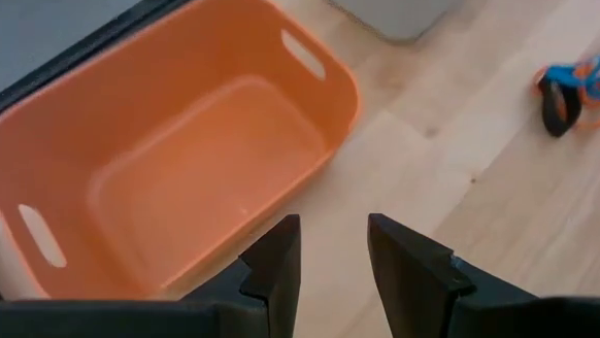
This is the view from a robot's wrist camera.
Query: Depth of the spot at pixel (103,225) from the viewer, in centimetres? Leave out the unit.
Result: 24.8
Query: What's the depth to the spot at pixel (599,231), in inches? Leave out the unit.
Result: 9.5
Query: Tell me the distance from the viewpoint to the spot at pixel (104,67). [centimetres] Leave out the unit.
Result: 22.2
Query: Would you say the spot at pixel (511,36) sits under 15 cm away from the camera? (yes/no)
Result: No
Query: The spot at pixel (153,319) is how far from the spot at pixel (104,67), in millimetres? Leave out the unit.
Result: 235
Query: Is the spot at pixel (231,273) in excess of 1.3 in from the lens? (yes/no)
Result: Yes
